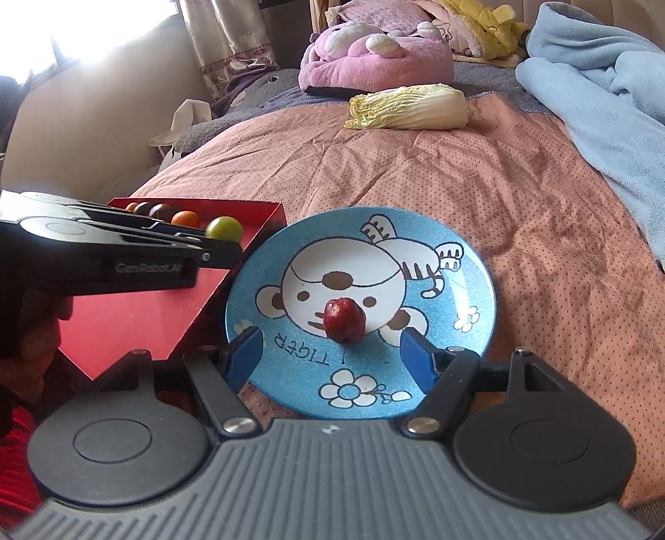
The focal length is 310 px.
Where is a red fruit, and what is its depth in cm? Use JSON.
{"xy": [345, 319], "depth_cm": 20.9}
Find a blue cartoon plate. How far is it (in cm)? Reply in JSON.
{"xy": [402, 265], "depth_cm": 27.3}
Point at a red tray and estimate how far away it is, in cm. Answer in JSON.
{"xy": [107, 325], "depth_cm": 25.6}
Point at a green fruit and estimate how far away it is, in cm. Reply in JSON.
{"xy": [225, 227], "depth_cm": 20.3}
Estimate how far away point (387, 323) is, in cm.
23.1
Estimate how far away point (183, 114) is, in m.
1.109
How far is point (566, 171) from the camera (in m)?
0.330
